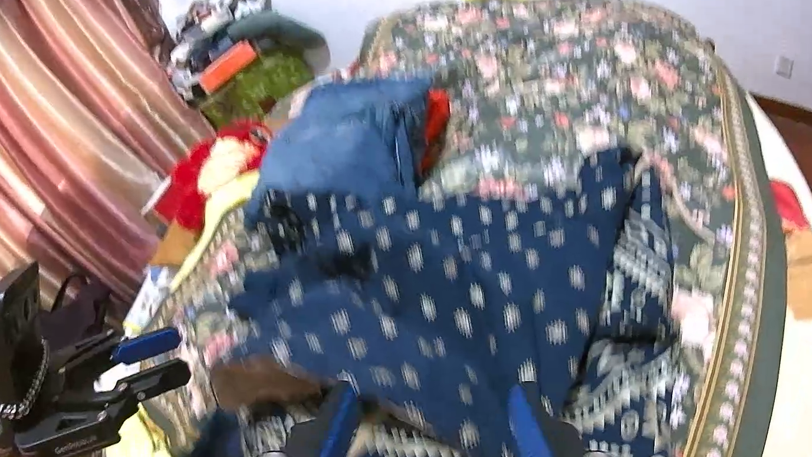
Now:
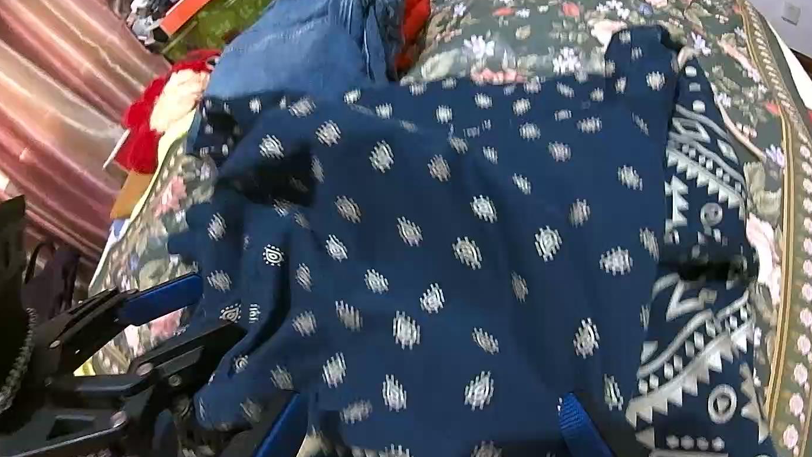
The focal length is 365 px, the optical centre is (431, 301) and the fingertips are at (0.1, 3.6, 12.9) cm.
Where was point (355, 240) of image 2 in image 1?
[392, 310]
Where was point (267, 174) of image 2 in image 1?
[340, 263]
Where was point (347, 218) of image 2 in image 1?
[389, 295]
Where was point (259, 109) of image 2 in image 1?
[315, 207]
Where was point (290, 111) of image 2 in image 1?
[358, 221]
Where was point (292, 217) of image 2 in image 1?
[351, 291]
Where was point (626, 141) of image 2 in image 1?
[579, 249]
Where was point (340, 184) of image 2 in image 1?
[386, 271]
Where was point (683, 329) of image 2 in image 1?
[608, 378]
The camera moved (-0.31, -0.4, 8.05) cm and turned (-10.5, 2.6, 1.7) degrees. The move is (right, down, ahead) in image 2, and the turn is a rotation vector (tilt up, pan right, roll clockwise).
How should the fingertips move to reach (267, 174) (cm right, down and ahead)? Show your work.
Match in image 1: (340, 263)
Lens distortion: too large to triangulate
Estimated depth ≈ 14.0 cm
Right of the camera ≈ -7.1 cm
Down from the camera ≈ -5.5 cm
From the fingertips = (right, down, depth) − fingertips = (-7.1, -5.5, 14.0) − (0.1, 3.6, 12.9) = (-7.2, -9.1, 1.1) cm
Would the fingertips close on that exact spot? no
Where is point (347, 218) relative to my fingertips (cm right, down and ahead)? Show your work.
Match in image 1: (389, 295)
Lens distortion: too large to triangulate
Estimated depth ≈ 14.0 cm
Right of the camera = (x − centre x) × depth / focal length = (347 − 431) × 14.0 / 365 = -3.2 cm
Down from the camera = (y − centre y) × depth / focal length = (218 − 301) × 14.0 / 365 = -3.2 cm
From the fingertips = (right, down, depth) − fingertips = (-3.2, -3.2, 14.0) − (0.1, 3.6, 12.9) = (-3.3, -6.8, 1.1) cm
Would the fingertips close on that exact spot? no
